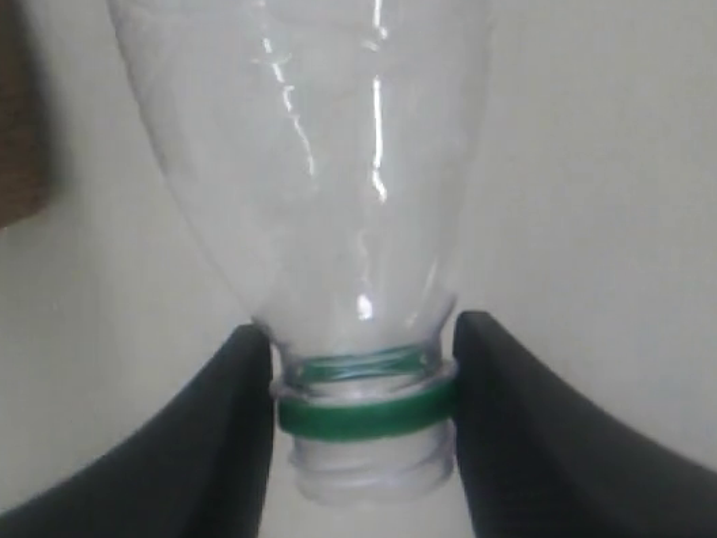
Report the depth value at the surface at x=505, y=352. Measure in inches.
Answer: About 4.2in.
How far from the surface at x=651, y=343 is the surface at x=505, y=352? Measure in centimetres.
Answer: About 13.1cm.
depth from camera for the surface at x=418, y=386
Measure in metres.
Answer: About 0.113m.
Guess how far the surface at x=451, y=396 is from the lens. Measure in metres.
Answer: About 0.118m.
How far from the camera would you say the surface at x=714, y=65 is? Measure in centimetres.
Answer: About 18.5cm.
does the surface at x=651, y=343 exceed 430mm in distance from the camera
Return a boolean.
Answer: False
